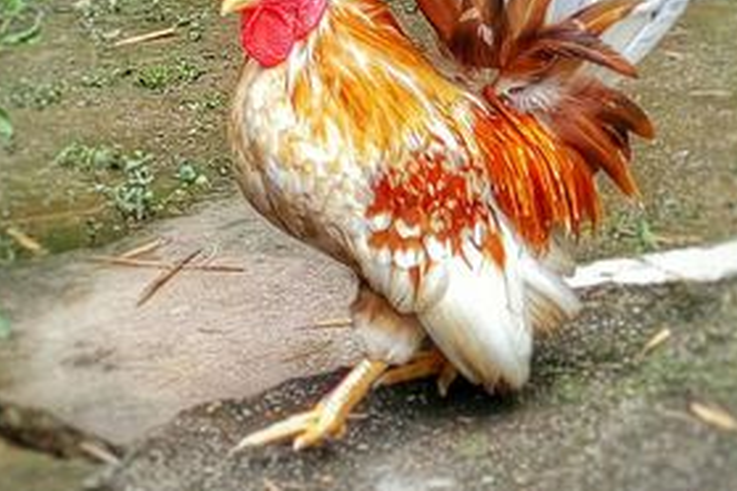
Give me the depth of the fallen stick @ x=165, y=265. Tell me briefly. It's about 125 centimeters away.
Estimate the distance from the camera to the rooster. Tell me briefly. Looks like 121 centimeters.
Tell me the distance from the viewpoint to the spot at x=426, y=164. Tell me briefly. I'd estimate 116 centimeters.
